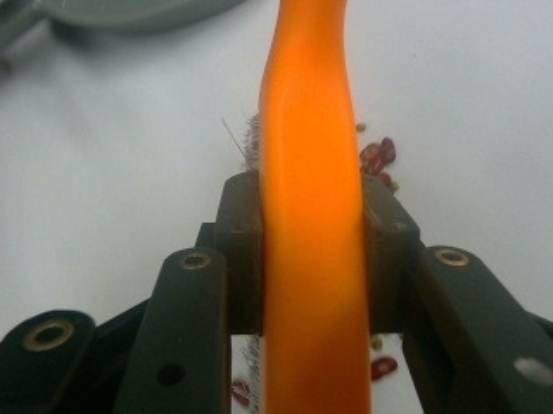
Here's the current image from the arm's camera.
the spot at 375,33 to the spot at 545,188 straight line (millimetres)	135
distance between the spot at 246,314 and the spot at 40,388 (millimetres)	37
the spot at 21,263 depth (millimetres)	222
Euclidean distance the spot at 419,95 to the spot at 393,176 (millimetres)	55
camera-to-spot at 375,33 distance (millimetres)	241
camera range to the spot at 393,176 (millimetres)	206
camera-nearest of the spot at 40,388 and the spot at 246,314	spot at 40,388
